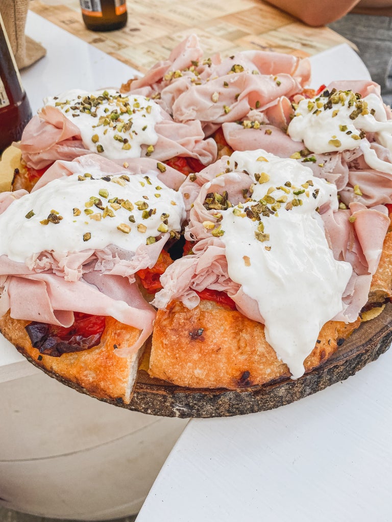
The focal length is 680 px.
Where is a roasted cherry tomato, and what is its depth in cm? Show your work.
Location: (154, 273)
Opposite edges: (145, 288), (168, 253)
Size in pixels = √((168 - 145)² + (288 - 253)²) = 42 px
Actual size ≈ 2.3 cm
Depth = focal length × actual size / size in pixels = 680 × 2.3 / 42 = 37.2 cm
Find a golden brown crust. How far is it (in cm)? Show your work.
Location: (223, 347)
Opposite edges: (153, 346), (335, 349)
Size in pixels = √((335 - 153)² + (349 - 346)²) = 182 px
Actual size ≈ 9.6 cm
Depth = focal length × actual size / size in pixels = 680 × 9.6 / 182 = 35.9 cm
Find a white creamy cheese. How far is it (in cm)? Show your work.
Location: (285, 254)
Opposite edges: (268, 153), (302, 372)
Size in pixels = √((302 - 268)² + (372 - 153)²) = 222 px
Actual size ≈ 11.6 cm
Depth = focal length × actual size / size in pixels = 680 × 11.6 / 222 = 35.5 cm
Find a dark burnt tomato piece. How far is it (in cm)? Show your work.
Location: (67, 335)
Opposite edges: (30, 341), (104, 328)
Size in pixels = √((104 - 30)² + (341 - 328)²) = 75 px
Actual size ≈ 4.0 cm
Depth = focal length × actual size / size in pixels = 680 × 4.0 / 75 = 36.3 cm
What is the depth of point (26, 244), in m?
0.36
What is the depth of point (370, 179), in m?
0.41
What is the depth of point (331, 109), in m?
0.42
